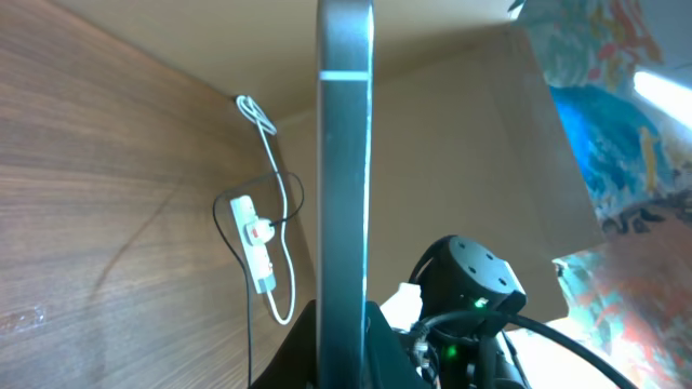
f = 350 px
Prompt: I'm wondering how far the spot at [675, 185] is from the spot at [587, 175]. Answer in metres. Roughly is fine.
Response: 0.5

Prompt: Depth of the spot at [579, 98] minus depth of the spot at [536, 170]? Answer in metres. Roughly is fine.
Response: 1.2

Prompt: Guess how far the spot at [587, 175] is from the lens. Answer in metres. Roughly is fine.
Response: 2.2

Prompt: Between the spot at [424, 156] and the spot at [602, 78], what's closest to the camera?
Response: spot at [424, 156]

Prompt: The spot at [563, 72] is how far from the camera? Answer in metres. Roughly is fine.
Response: 2.2

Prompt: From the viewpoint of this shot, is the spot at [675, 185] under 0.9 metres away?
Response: No

